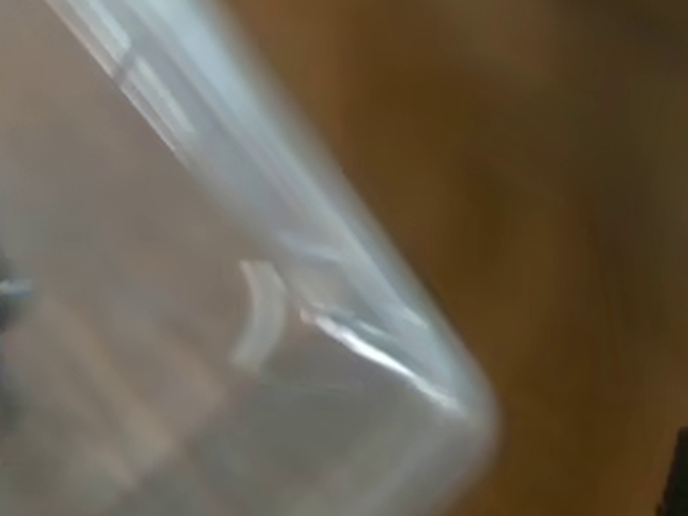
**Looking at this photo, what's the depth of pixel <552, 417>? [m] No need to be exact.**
approx. 0.37 m

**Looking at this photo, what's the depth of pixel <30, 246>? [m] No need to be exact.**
approx. 0.28 m

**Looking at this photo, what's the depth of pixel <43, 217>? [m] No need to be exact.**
approx. 0.28 m

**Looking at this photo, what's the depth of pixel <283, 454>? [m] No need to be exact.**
approx. 0.33 m

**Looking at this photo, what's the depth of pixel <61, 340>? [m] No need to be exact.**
approx. 0.29 m

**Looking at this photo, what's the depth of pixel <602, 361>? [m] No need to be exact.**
approx. 0.37 m

